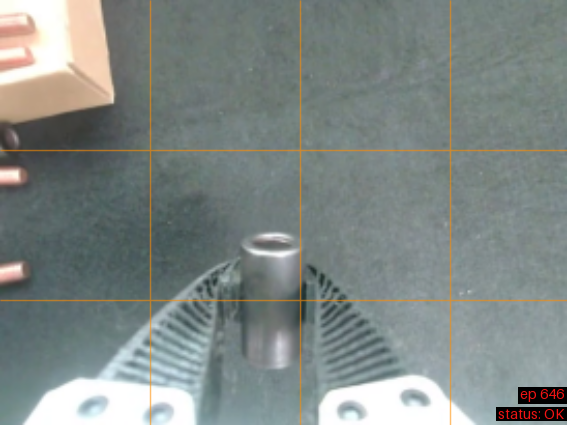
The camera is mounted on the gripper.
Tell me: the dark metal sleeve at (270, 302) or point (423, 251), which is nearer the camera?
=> The dark metal sleeve at (270, 302).
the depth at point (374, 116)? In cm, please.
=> Around 20.6 centimetres.
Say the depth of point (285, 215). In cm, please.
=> Around 20.3 centimetres.
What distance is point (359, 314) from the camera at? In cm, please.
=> Around 10.4 centimetres.
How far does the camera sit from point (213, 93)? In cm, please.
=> Around 21.2 centimetres.
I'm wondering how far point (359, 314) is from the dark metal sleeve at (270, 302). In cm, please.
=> Around 2.7 centimetres.
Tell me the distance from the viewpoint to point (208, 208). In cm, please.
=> Around 20.6 centimetres.
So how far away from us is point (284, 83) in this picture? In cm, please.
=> Around 21.1 centimetres.
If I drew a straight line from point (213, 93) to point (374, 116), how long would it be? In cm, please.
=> Around 8.5 centimetres.
